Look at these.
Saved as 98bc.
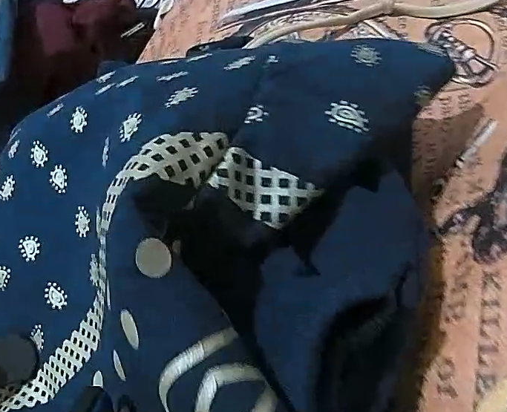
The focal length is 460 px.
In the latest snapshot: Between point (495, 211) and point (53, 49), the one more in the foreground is point (495, 211).
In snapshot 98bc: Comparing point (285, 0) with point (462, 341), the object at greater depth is point (285, 0).
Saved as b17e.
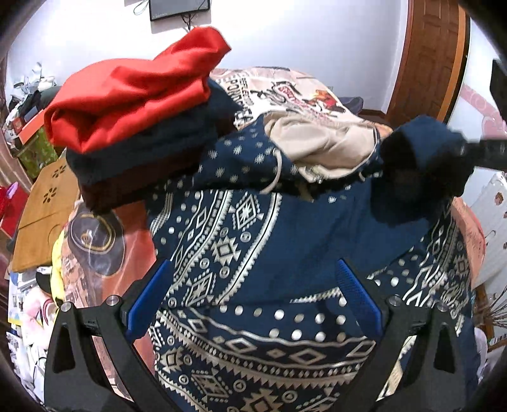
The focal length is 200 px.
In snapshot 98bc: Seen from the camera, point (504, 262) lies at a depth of 11 cm.
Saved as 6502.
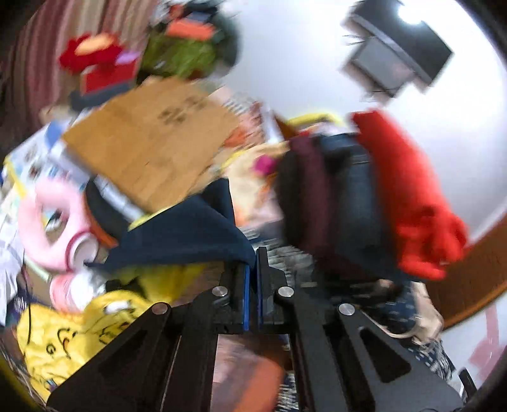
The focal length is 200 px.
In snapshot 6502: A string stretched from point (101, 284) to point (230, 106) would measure 80 cm.
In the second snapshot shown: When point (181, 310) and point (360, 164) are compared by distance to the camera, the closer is point (181, 310).
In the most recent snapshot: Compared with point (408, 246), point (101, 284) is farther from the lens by 5 cm.
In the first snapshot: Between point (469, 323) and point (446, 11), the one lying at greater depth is point (446, 11).
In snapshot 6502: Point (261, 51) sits 107 cm from the camera.
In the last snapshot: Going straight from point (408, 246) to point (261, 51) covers 147 cm.
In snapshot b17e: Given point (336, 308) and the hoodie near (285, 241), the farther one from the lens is the hoodie near (285, 241).
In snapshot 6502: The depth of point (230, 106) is 77 cm.
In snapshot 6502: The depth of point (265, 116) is 84 cm.
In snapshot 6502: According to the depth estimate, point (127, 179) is 32 cm from the camera.
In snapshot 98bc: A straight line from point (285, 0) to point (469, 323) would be 24 cm long.
